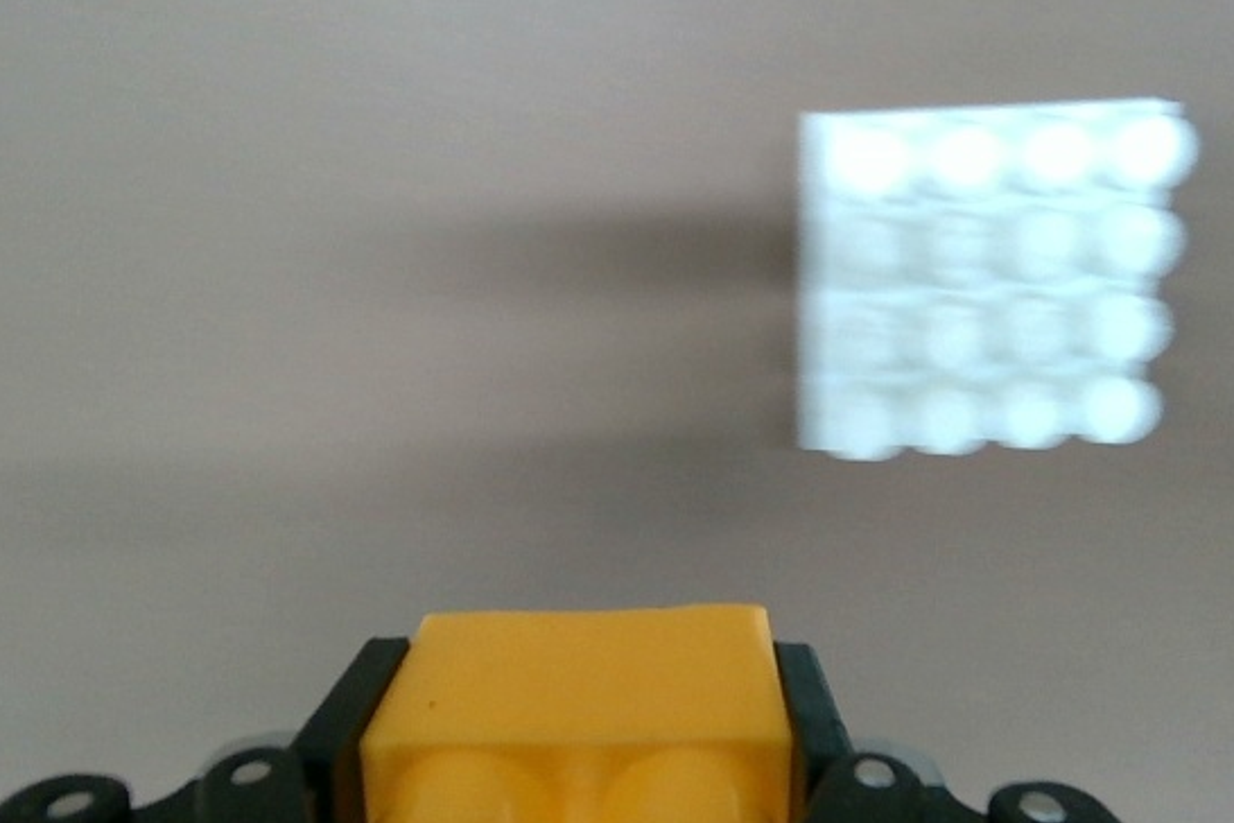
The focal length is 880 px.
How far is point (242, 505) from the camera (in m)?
0.34
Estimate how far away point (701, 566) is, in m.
0.36
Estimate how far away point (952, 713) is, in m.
0.39
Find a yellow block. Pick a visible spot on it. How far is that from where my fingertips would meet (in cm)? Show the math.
Where the fingertips would meet: pixel (589, 680), depth: about 16.4 cm
Yellow block: pixel (609, 744), depth: about 11.8 cm
Forward = object depth - fingertip depth = 11.8 - 16.4 = -4.6 cm
Right of the fingertips: about 0.6 cm
Down from the fingertips: about -0.9 cm
Total distance = sqrt(forward^2 + right^2 + down^2) = sqrt((-4.6)^2 + 0.6^2 + (-0.9)^2) = 4.7 cm
